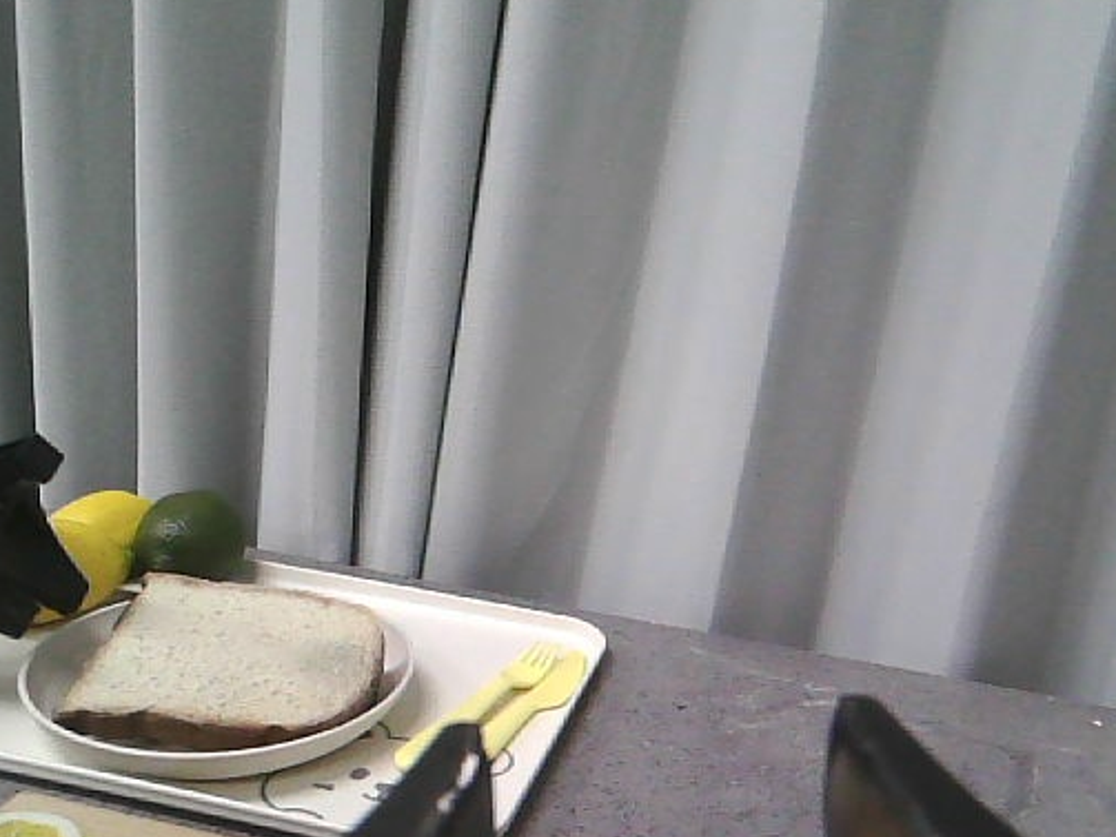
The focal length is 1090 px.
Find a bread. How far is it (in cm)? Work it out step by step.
Pixel: (207, 667)
Endpoints: (98, 651), (377, 689)
Size in pixels = √((377 - 98)² + (689 - 651)²) = 282 px
Real size ≈ 13.8 cm
Distance from the camera = focal length × real size / size in pixels = 1090 × 13.8 / 282 = 53.3 cm
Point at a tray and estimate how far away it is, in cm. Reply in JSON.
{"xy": [464, 638], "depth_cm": 71.6}
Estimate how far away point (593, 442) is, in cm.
81.8
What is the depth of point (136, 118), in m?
0.74
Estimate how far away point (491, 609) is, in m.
0.74
